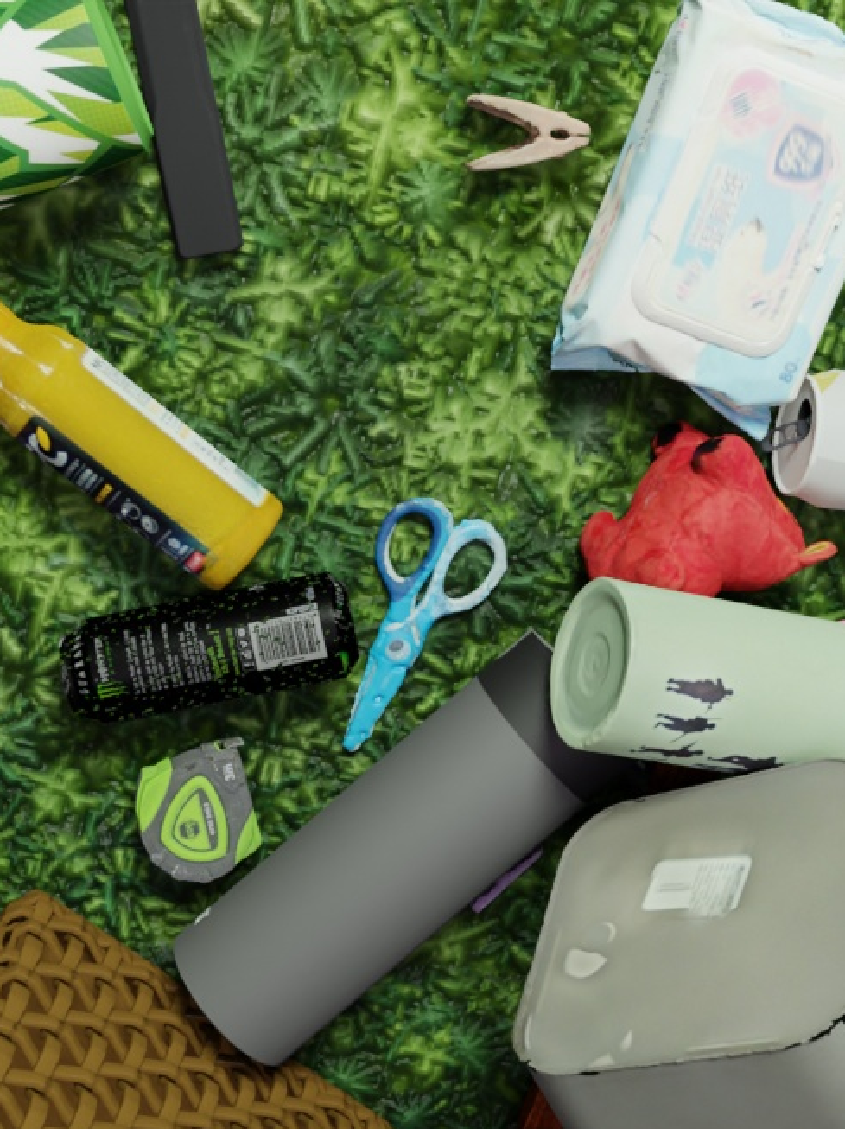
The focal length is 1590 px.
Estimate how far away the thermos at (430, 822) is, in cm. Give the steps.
Edges: (198, 1010), (550, 713)
Real size across the view ≈ 22.6 cm
Size in pixels = √((550 - 198)² + (1010 - 713)²) = 461 px
Distance = focal length · real size / size in pixels = 1590 · 22.6 / 461 = 77.9 cm
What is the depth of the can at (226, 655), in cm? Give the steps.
Edges: (60, 678), (353, 619)
Real size across the view ≈ 14.2 cm
Size in pixels = √((353 - 60)² + (678 - 619)²) = 299 px
Distance = focal length · real size / size in pixels = 1590 · 14.2 / 299 = 75.5 cm
